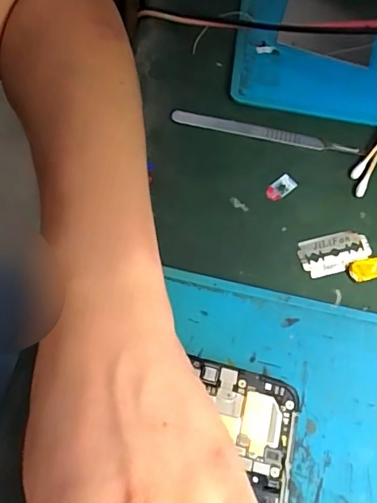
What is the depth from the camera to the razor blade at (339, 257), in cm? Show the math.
Edge pixels: (299, 262), (369, 243)
True span across the view ~ 4.1 cm
Span in the image = sqrt((369 - 299)**2 + (262 - 243)**2) = 73 px
Focal length ~ 480 px
Depth = focal length * true span / span in the image = 480 * 4.1 / 73 = 27.0 cm
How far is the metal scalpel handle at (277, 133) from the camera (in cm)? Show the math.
Edge pixels: (170, 115), (362, 152)
True span across the view ~ 12.4 cm
Span in the image = sqrt((362 - 170)**2 + (152 - 115)**2) = 196 px
Depth = focal length * true span / span in the image = 480 * 12.4 / 196 = 30.4 cm
